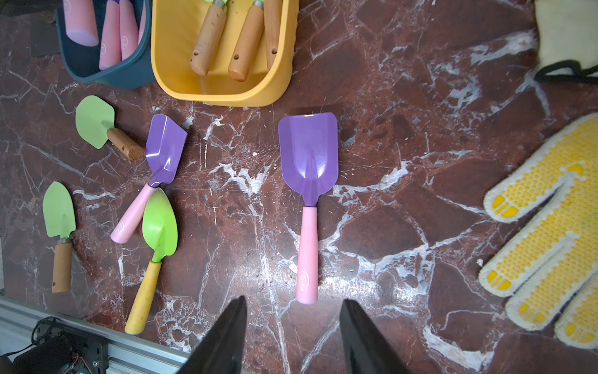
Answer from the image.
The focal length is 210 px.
1. What's the z-distance of the yellow-handled green shovel at 160,222 from the camera?
A: 33.4 centimeters
B: 69.0 centimeters
C: 16.2 centimeters
A
2. Determine if the yellow-handled green shovel at 160,222 is positioned left of the end effector.
A: No
B: Yes
B
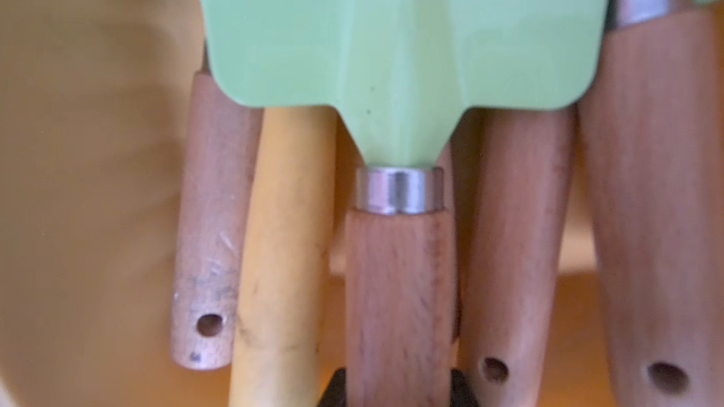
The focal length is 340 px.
3. What's the z-distance of the green shovel at 392,16 from the camera?
A: 16.6 centimeters
B: 6.2 centimeters
C: 10.2 centimeters
D: 27.1 centimeters
B
